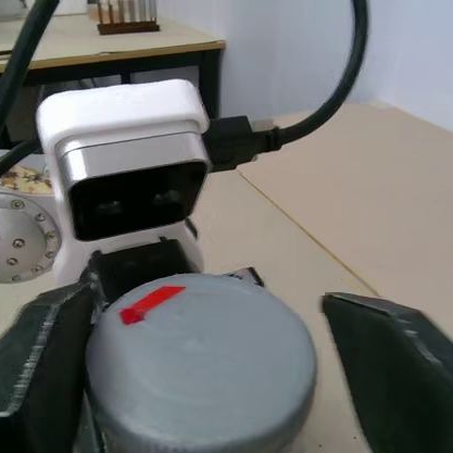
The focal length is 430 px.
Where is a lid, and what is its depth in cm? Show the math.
Location: (201, 369)
Opposite edges: (87, 377), (315, 377)
Size in pixels = 315 - 87 = 228 px
Real size ≈ 4.5 cm
Distance = focal length × real size / size in pixels = 430 × 4.5 / 228 = 8.5 cm
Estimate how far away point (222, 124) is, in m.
0.147
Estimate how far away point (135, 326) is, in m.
0.092
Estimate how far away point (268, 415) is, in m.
0.076
